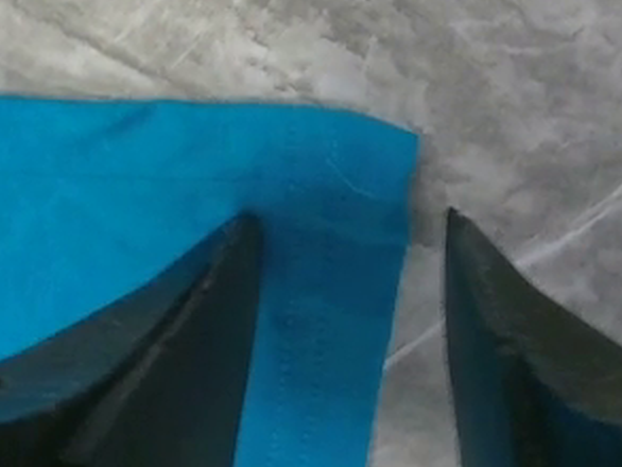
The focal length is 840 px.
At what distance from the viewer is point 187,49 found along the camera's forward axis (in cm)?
13.9

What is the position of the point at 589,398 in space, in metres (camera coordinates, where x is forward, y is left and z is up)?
(0.070, -0.023, -0.014)

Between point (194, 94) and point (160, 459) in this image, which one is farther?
point (194, 94)

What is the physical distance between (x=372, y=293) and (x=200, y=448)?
0.202 feet

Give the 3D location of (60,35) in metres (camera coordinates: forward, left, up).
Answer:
(0.137, 0.041, 0.033)

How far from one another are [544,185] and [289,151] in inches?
1.92

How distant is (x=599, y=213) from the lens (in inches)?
6.25

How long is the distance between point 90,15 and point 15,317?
0.058 meters

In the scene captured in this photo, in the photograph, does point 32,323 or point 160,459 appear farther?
point 32,323

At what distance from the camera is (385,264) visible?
158 millimetres

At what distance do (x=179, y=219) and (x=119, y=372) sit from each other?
7.2 cm

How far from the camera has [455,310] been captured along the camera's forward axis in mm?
126

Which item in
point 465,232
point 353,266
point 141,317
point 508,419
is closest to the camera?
point 508,419

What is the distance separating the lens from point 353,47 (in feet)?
0.463

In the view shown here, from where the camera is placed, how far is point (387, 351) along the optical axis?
16.7 cm

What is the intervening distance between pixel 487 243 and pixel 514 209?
0.034m

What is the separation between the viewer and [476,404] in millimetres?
98

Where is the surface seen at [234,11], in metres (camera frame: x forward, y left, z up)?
(0.137, 0.013, 0.037)

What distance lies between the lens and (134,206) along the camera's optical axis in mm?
151

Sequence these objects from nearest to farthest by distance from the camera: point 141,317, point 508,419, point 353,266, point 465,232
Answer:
point 508,419 → point 141,317 → point 465,232 → point 353,266

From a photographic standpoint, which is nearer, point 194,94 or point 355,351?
point 194,94

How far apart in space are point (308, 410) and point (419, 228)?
0.143ft

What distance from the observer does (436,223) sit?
157 mm
